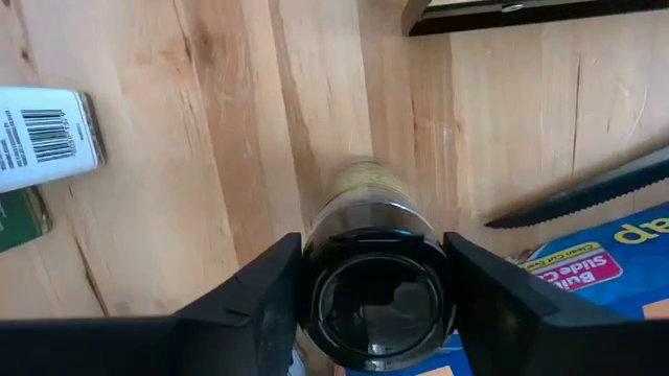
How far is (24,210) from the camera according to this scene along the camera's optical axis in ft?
0.612

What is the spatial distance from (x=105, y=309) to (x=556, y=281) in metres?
0.265

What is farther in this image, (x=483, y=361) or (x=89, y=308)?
(x=89, y=308)

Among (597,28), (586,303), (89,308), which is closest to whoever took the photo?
(586,303)

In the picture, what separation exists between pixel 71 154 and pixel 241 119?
8.5cm

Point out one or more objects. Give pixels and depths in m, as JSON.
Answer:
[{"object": "black-lidded spice jar", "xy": [372, 282], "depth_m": 0.084}]

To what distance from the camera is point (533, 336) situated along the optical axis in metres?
0.059

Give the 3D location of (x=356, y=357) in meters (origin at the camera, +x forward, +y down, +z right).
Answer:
(0.088, 0.044, 0.004)

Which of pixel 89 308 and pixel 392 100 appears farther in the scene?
pixel 89 308

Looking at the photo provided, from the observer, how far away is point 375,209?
0.098 meters

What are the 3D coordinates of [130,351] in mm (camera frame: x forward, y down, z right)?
(35, 17, -22)

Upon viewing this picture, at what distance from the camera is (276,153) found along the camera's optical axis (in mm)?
186

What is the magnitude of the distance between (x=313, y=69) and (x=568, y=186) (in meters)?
0.150

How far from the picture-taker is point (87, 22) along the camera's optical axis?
174 mm

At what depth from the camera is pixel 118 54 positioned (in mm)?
177

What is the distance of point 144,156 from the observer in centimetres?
19.0

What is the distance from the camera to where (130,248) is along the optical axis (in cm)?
20.6

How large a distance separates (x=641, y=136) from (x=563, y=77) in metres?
0.052
